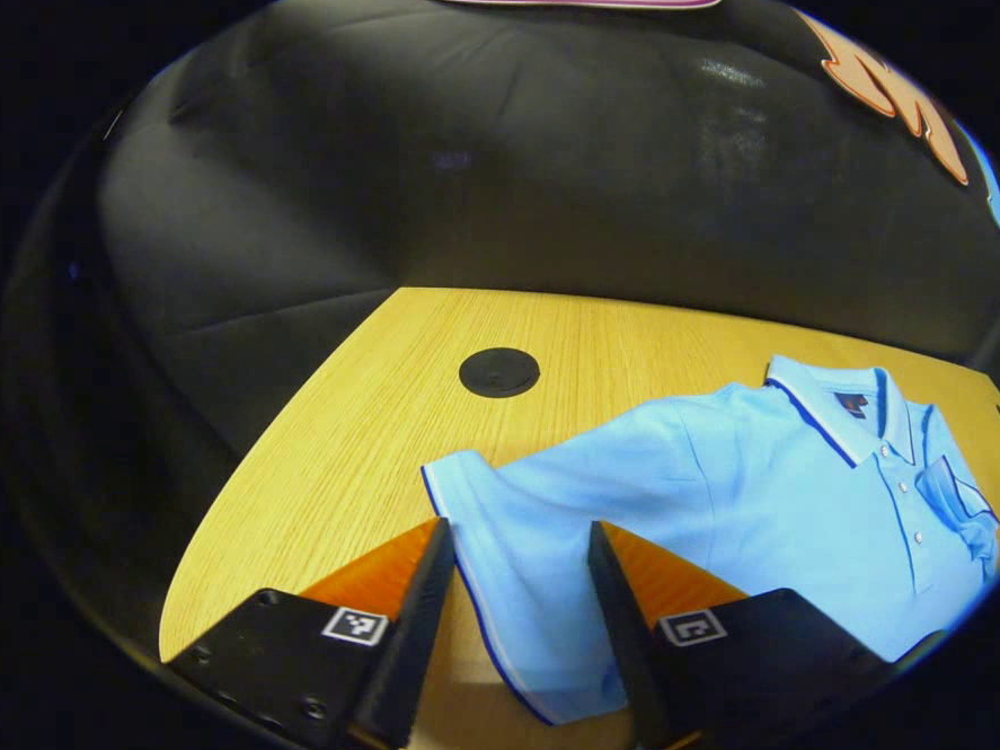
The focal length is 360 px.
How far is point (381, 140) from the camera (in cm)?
22.4
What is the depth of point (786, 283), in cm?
26.9
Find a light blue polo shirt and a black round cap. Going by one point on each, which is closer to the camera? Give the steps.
Light blue polo shirt: at (772, 501), depth ≈ 15.0 cm
Black round cap: at (500, 372), depth ≈ 23.5 cm
Depths: 15.0 < 23.5
Closer to the camera: light blue polo shirt
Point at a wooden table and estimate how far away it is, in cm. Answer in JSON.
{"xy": [346, 457], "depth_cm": 17.4}
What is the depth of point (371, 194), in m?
0.262
